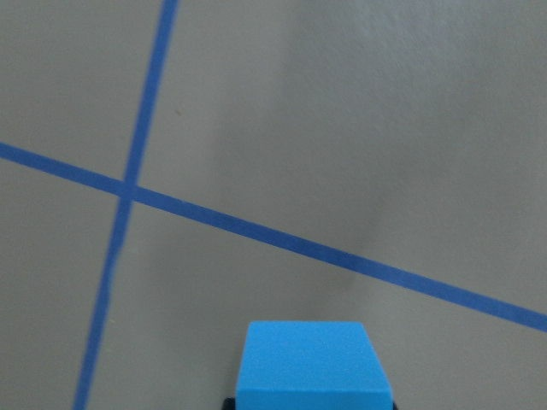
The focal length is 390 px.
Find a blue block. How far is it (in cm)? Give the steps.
Pixel: (299, 365)
Opposite edges: (241, 365), (380, 365)
Apparent size = 380 - 241 = 139 px
Physical size ≈ 4.7 cm
Distance = focal length × physical size / apparent size = 390 × 4.7 / 139 = 13.2 cm
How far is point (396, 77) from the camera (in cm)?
23.7
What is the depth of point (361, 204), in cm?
24.4
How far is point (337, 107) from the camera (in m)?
0.242
